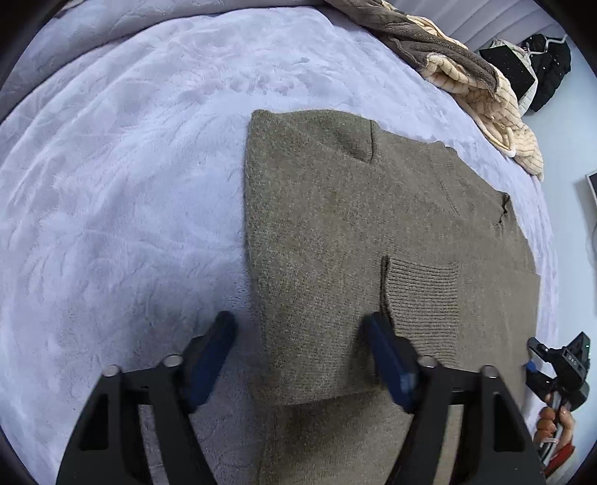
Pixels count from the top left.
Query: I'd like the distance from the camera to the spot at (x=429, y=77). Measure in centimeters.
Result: Depth: 24.6 cm.
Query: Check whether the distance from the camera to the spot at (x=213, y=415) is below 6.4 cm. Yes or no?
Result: No
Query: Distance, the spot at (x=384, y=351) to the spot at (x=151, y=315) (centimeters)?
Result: Around 10.7 cm.
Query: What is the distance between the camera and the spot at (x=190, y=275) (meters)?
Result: Close to 0.101 m.
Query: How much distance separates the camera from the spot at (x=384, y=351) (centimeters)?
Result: It's 8.6 cm away.
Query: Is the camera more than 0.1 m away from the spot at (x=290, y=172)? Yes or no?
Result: Yes
